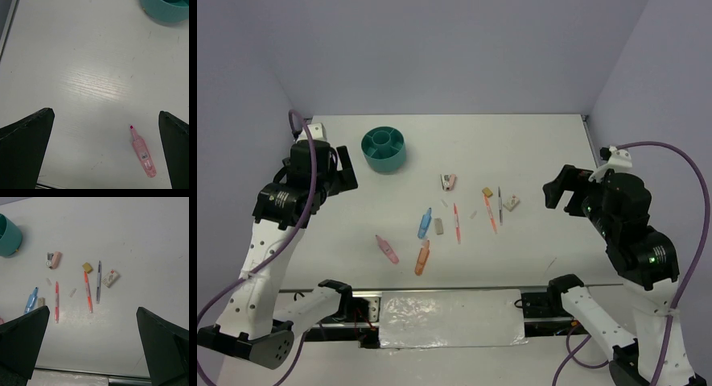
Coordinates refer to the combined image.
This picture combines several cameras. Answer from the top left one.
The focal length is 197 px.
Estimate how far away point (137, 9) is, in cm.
44.0
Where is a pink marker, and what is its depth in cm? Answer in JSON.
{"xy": [143, 152], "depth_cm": 41.2}
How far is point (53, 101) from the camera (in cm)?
42.9
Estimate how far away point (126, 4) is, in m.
0.441
